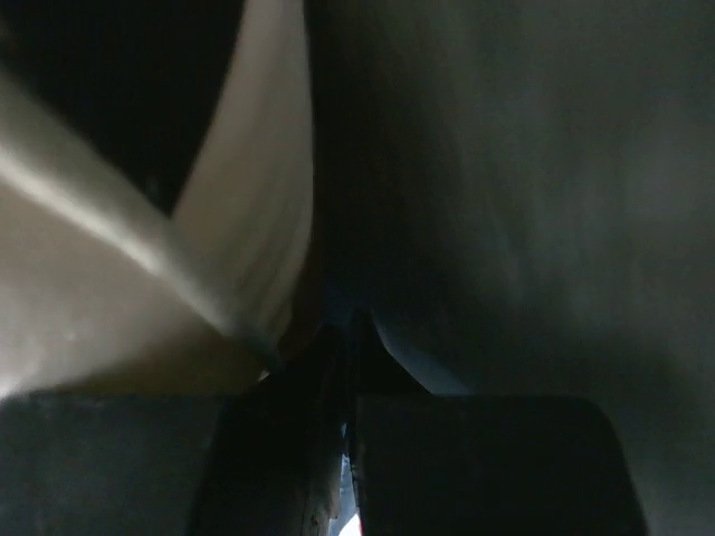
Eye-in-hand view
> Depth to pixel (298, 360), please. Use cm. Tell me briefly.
I'd say 9.8 cm.
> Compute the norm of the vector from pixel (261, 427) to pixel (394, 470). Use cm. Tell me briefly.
Best guess: 1.9 cm.
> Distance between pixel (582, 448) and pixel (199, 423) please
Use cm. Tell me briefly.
The distance is about 2.8 cm.
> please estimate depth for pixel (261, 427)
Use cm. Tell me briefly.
It's 4.4 cm away.
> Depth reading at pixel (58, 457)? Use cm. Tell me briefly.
Close to 3.1 cm.
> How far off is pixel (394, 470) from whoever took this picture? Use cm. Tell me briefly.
Roughly 3.0 cm from the viewpoint.
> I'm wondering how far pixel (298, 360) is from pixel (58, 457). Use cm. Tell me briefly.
Around 6.8 cm.
